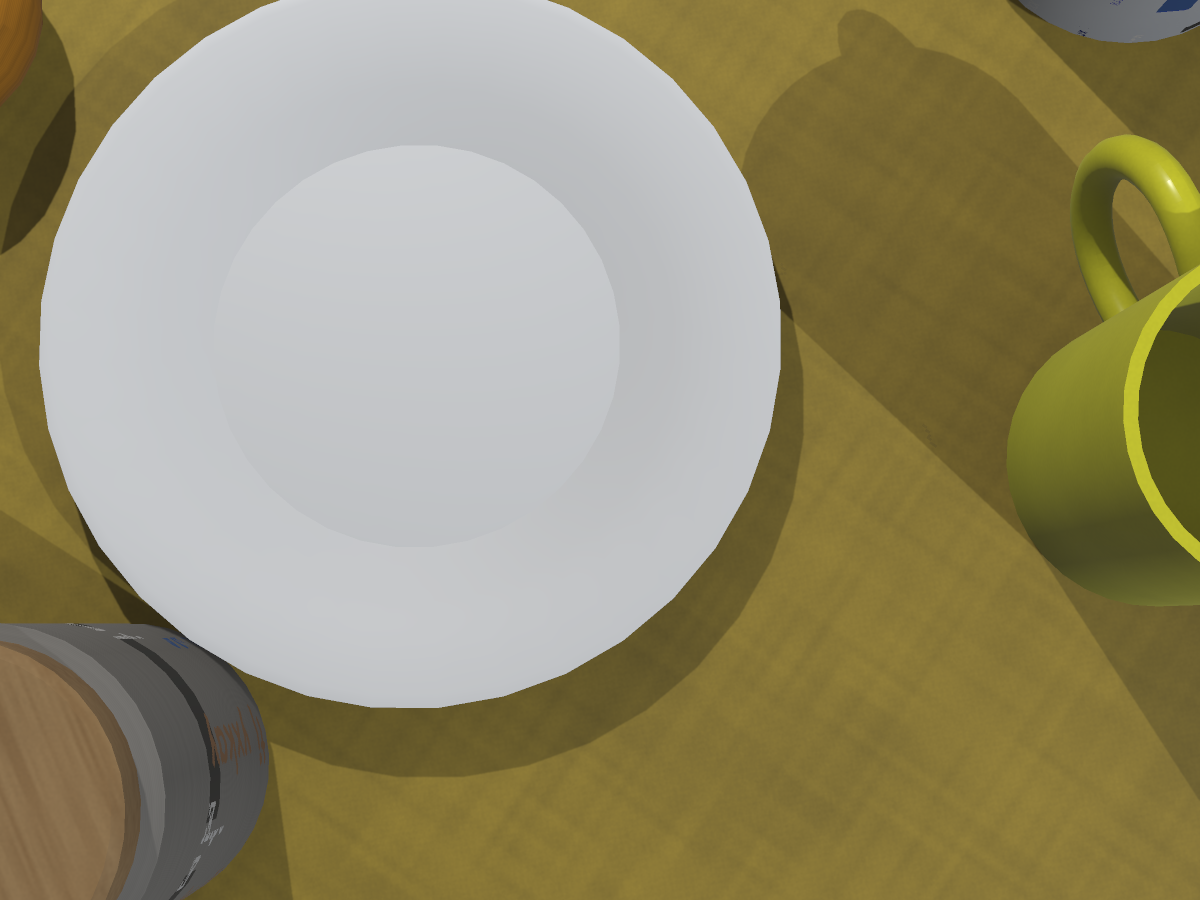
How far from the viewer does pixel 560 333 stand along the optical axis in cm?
45.4

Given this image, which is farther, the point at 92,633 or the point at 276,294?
the point at 276,294

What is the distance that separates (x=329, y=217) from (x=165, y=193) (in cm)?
4.2

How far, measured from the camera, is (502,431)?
0.451m

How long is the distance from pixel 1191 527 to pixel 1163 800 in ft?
0.229

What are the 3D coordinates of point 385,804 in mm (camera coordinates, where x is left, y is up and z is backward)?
(54, -90, -446)

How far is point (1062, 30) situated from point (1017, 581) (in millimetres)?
147

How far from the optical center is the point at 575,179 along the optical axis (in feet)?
1.493

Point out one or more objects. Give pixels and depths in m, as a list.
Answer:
- plate (410,345): 0.454 m

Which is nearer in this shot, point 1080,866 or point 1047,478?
point 1047,478

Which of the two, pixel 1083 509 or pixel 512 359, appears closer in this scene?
pixel 1083 509

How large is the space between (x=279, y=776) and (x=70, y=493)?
88 millimetres

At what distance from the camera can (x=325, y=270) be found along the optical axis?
1.494ft

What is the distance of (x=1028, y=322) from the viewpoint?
18.05 inches

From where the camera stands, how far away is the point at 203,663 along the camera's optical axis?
1.373ft

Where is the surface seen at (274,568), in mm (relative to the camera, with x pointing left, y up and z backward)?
(82, -30, -441)

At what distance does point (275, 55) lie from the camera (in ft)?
1.473

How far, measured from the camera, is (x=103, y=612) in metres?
0.451
